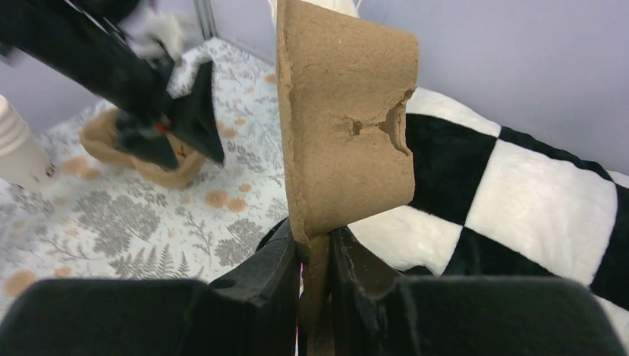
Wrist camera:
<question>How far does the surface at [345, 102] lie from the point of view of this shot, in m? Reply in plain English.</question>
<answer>0.102 m from the camera.</answer>
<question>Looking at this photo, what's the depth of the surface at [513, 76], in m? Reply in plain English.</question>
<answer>The depth is 0.542 m.</answer>
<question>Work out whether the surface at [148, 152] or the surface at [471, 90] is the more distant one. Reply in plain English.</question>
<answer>I'd go with the surface at [471, 90].</answer>
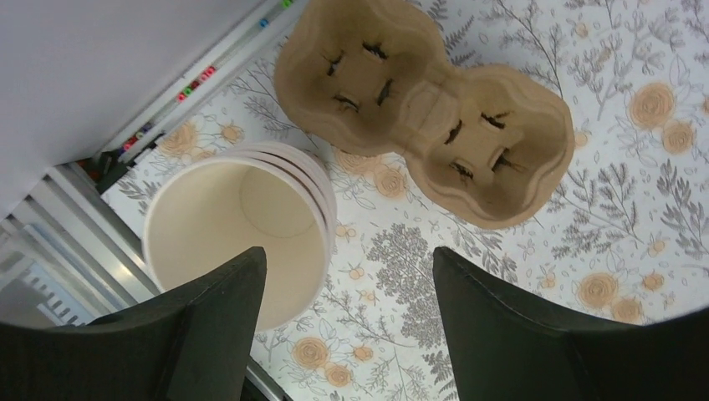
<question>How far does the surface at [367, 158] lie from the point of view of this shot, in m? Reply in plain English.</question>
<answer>0.333 m from the camera.</answer>
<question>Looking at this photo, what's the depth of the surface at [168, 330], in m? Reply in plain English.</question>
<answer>The depth is 0.072 m.</answer>
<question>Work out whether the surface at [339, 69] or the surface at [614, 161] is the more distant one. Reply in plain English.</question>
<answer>I'd go with the surface at [614, 161].</answer>
